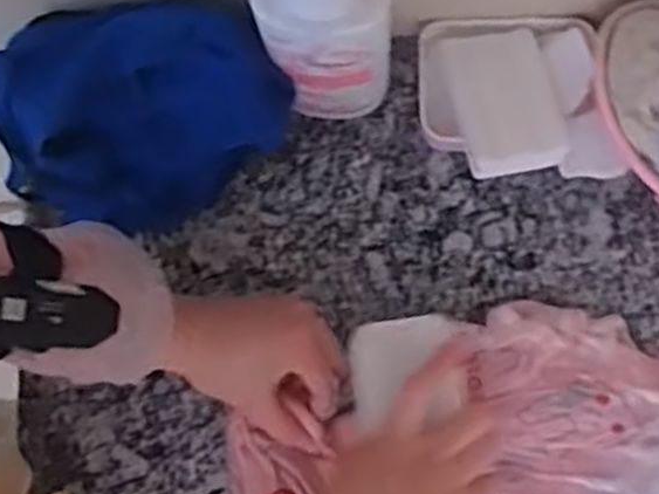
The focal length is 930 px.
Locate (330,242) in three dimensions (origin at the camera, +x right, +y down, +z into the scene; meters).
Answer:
(0.002, -0.003, 0.662)

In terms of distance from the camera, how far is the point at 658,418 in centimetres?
61.0

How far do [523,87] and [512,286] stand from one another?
0.460 feet

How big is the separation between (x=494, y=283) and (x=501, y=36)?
17.5 cm

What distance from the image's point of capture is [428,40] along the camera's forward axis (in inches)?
25.57

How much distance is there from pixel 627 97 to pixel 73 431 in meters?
0.432

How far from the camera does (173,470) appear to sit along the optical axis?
2.124 ft

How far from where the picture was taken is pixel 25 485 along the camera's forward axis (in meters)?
0.615

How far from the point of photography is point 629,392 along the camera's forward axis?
2.013 ft

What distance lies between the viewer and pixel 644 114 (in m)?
0.577

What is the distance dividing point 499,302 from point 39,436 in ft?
1.072

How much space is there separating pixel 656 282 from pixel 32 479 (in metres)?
0.445

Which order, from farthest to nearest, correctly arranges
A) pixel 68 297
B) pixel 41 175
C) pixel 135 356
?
pixel 41 175 > pixel 135 356 > pixel 68 297

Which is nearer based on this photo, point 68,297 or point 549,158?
point 68,297

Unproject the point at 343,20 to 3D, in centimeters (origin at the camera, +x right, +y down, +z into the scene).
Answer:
(0.9, -12.6, 51.2)

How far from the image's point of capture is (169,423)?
652 millimetres

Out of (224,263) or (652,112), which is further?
(224,263)

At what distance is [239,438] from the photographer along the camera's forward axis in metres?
0.627

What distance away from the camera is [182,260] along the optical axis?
2.185 ft

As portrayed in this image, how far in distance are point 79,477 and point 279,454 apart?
0.139 m

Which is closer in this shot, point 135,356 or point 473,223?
point 135,356

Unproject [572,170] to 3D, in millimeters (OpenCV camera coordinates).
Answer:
(168, -53, 624)

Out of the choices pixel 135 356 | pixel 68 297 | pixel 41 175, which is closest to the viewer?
pixel 68 297
